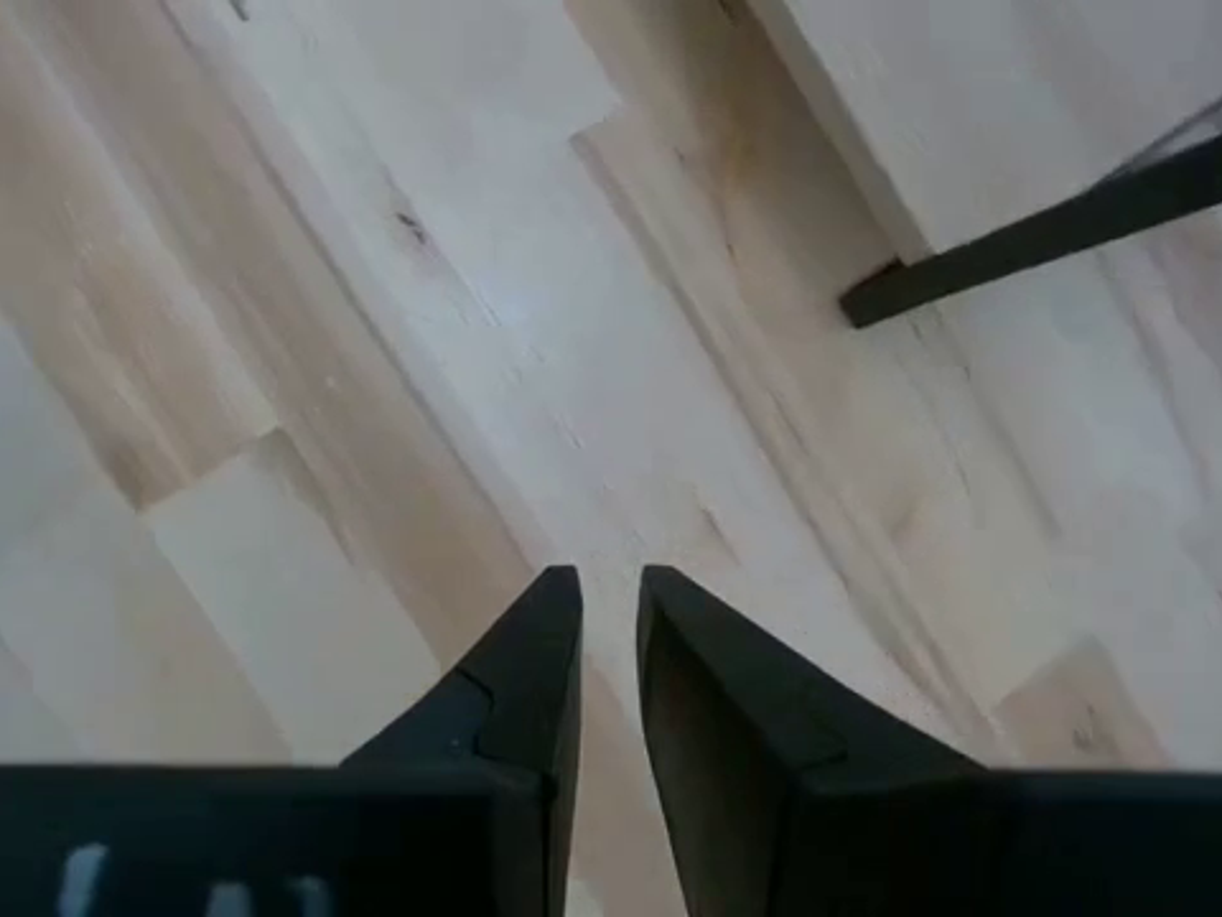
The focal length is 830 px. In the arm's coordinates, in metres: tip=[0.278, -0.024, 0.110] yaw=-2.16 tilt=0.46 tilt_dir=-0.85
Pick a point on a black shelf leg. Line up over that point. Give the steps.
Black shelf leg: pixel (1083, 215)
Where the gripper would land: (521, 568)
Gap right in the image: about 0.099 m
Gap up in the image: about 0.072 m
Image right, in the arm's axes = (cos(yaw), sin(yaw)) = (cos(-2.16), sin(-2.16)) = (-0.556, -0.831)
Image up, in the arm's axes = (-sin(yaw), cos(yaw)) = (0.831, -0.556)
Move = gap right * image right + gap up * image up = 0.099 * (-0.556, -0.831) + 0.072 * (0.831, -0.556) = (0.005, -0.122) m
Goal = tip + move = (0.278, -0.024) + (0.005, -0.122) = (0.283, -0.146) m
Length of the move = sqrt(0.005^2 + (-0.122)^2) = 0.122 m
Lined up to begin with (within 0.02 m)? 0.122 >= 0.02, so no
